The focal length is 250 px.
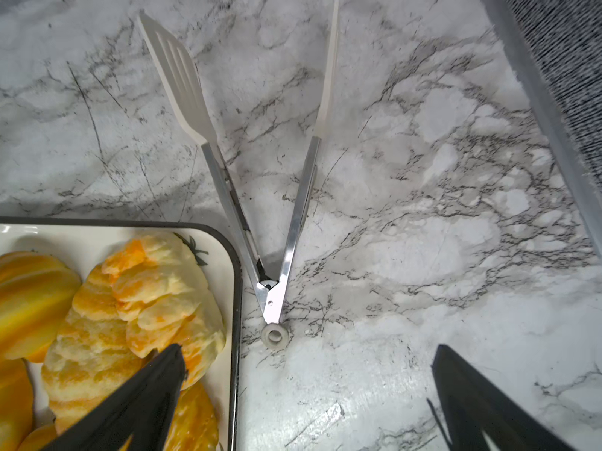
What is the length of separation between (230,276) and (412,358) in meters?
0.172

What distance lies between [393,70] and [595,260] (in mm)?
238

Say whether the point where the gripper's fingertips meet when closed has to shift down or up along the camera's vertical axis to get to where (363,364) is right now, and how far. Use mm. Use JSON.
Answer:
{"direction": "down", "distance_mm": 67}

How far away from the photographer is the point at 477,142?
221mm

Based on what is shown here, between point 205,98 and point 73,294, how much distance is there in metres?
0.200

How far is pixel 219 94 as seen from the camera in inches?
9.50

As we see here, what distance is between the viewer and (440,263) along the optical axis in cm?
22.1

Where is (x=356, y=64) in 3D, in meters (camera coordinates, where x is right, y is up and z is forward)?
(0.052, 0.143, 0.232)

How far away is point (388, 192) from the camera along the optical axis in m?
0.226

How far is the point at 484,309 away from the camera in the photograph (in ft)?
0.712

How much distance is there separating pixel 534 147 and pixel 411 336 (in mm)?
194

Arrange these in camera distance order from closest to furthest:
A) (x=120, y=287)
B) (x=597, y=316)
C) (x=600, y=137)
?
1. (x=120, y=287)
2. (x=597, y=316)
3. (x=600, y=137)

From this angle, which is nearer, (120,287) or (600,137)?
(120,287)

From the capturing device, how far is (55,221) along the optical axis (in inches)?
9.08

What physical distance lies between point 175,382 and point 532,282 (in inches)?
10.86

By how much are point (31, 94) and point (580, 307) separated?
0.543 meters

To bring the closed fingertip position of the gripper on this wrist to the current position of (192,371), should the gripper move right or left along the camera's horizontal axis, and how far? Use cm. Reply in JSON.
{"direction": "left", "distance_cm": 8.0}

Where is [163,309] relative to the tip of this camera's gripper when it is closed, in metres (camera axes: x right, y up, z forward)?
(-0.101, -0.009, 0.091)

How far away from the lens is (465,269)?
219 mm

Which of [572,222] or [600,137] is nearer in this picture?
[572,222]

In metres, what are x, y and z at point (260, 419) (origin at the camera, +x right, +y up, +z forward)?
(-0.035, -0.159, 0.229)

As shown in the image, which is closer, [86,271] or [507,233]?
[507,233]

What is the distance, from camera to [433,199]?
22.3cm

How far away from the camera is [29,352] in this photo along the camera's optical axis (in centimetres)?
21.3

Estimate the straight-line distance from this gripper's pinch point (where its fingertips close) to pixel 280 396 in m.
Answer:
0.163

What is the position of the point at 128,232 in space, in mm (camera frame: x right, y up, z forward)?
(-151, -5, 229)

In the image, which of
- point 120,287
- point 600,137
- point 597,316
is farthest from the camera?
point 600,137
